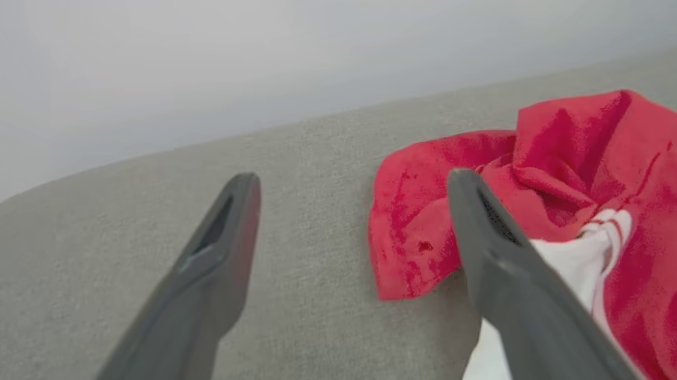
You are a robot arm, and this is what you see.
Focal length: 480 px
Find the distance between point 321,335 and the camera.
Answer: Maybe 27.1 centimeters.
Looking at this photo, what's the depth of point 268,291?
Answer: It's roughly 29.6 centimeters from the lens.
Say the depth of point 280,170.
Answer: Looks like 36.9 centimeters.
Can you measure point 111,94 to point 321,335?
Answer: Roughly 33.2 centimeters.
